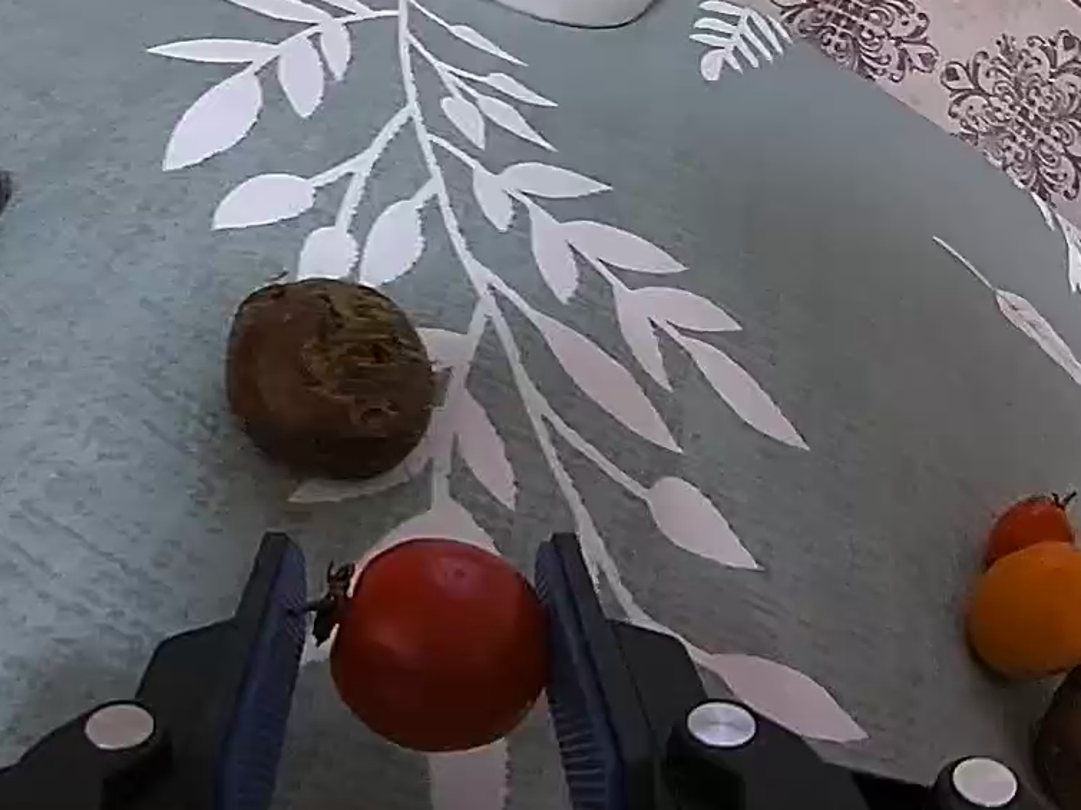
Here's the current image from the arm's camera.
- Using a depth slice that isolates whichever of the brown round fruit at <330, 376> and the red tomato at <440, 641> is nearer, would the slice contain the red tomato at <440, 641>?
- Yes.
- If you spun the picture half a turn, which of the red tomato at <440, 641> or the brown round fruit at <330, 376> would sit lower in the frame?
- The brown round fruit.
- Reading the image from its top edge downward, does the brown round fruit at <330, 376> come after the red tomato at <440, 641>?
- No.
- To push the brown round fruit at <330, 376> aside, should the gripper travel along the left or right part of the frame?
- Left.
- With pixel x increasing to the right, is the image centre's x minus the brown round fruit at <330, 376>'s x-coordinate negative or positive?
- Positive.
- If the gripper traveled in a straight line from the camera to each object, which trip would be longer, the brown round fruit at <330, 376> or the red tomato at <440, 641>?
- The brown round fruit.
